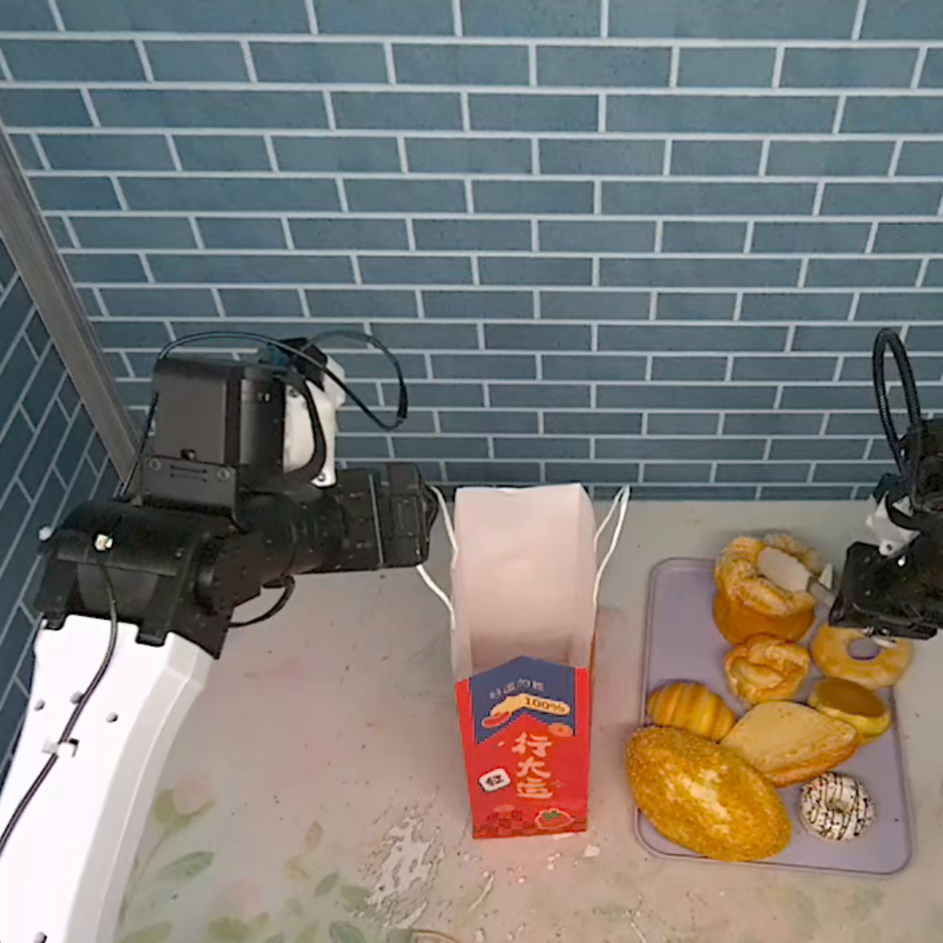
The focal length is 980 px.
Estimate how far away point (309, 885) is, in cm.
92.2
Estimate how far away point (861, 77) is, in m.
0.88
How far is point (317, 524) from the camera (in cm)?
59.5
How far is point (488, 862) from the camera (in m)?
0.94
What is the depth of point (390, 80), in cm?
88.7
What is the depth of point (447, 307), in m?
1.07
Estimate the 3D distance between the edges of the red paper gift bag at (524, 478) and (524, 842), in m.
0.35
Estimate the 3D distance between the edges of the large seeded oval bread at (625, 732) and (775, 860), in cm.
18.3
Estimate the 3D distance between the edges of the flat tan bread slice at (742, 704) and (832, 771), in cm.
11.7
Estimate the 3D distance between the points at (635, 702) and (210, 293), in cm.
63.6
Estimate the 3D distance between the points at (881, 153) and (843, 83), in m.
0.08
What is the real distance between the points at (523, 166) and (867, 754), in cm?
67.0
